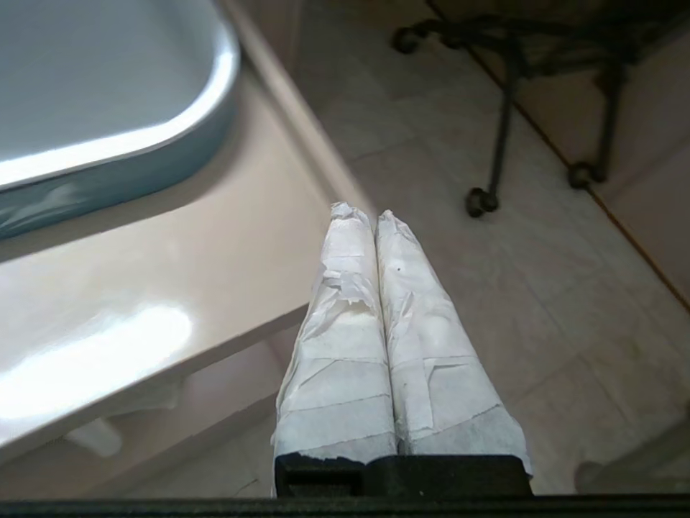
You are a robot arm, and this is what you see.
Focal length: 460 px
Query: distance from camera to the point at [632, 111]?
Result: approx. 151 centimeters
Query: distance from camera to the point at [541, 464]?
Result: approx. 129 centimeters
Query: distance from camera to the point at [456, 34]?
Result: approx. 155 centimeters
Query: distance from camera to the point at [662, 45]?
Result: approx. 134 centimeters
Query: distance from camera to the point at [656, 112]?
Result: approx. 145 centimeters
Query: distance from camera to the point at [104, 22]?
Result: approx. 41 centimeters
